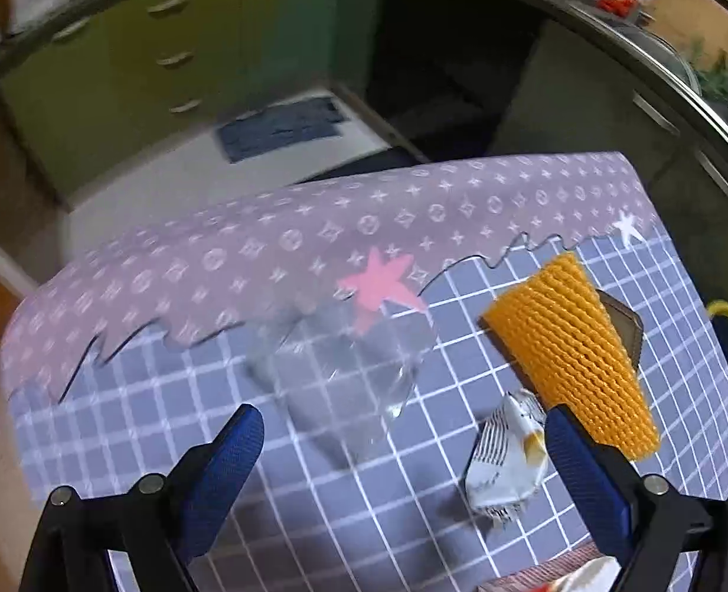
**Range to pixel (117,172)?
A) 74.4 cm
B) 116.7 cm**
B

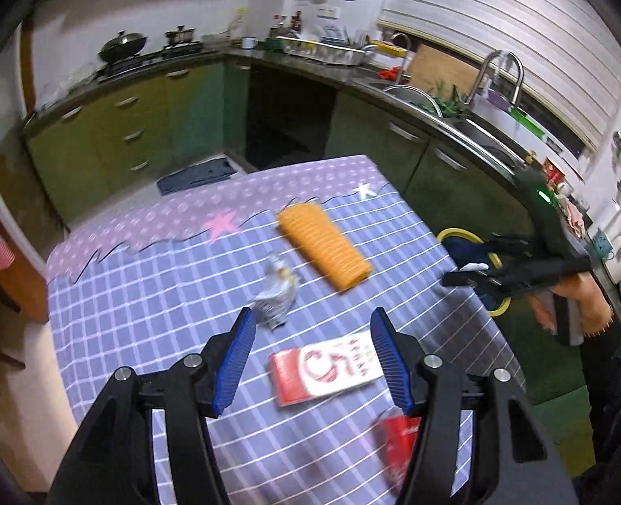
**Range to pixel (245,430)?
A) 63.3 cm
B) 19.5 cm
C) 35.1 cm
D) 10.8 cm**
B

